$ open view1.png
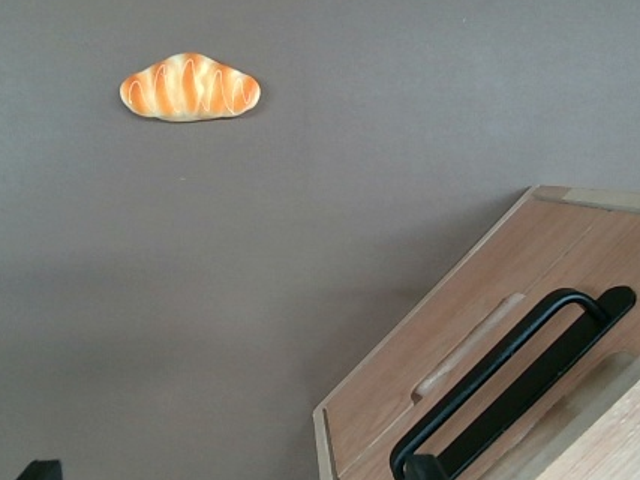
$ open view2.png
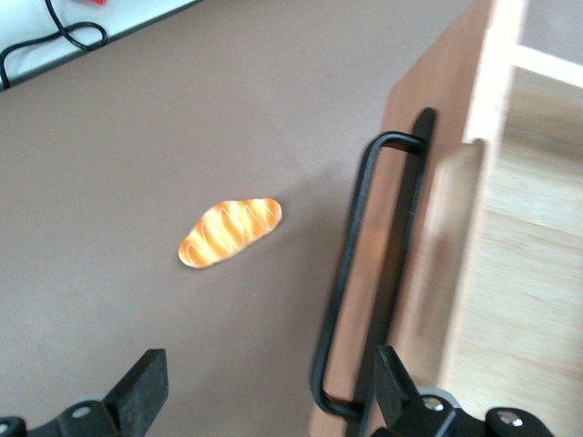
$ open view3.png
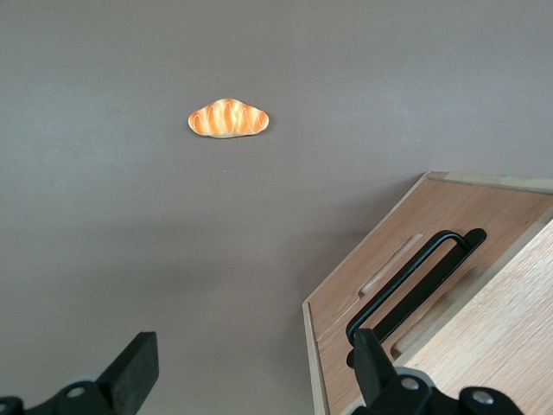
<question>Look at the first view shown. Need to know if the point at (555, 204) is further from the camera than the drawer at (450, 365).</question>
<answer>yes</answer>
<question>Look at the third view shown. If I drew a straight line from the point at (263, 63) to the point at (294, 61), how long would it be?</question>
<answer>The distance is about 5.1 centimeters.</answer>
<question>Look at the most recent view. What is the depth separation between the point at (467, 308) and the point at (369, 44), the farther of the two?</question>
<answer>I'd say 26.2 centimeters.</answer>
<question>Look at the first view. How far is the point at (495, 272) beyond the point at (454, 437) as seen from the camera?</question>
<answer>The point at (495, 272) is 14.1 centimeters farther back.</answer>
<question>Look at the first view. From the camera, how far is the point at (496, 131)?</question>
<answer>It's 59.4 centimeters away.</answer>
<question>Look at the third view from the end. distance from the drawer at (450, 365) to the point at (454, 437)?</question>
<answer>They're about 7.1 centimeters apart.</answer>
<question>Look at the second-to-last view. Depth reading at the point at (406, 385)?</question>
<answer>The camera is 11.4 centimeters from the point at (406, 385).</answer>
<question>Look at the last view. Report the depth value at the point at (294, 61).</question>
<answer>Somewhere near 55.9 centimeters.</answer>
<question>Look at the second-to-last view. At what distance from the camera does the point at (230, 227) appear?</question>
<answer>Maybe 42.6 centimeters.</answer>
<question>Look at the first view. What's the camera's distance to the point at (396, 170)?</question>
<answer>Roughly 59.2 centimeters from the viewpoint.</answer>
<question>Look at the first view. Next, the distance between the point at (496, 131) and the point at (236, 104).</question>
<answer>Approximately 25.9 centimeters.</answer>
